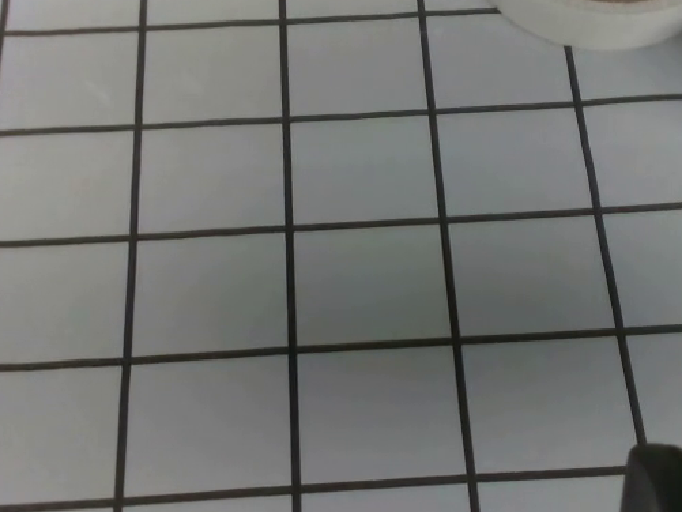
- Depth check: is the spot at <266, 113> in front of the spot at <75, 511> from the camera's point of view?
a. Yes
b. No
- b
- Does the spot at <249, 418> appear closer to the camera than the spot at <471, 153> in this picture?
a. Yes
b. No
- a
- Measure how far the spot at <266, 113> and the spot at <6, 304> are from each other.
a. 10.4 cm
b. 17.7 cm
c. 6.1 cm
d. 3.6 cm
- a
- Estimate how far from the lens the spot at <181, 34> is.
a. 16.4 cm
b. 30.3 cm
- b
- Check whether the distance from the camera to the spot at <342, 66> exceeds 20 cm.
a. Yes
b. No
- a
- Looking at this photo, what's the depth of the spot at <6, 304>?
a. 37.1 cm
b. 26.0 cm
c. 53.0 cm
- b
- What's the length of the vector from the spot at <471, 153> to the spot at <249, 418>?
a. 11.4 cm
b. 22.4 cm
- a
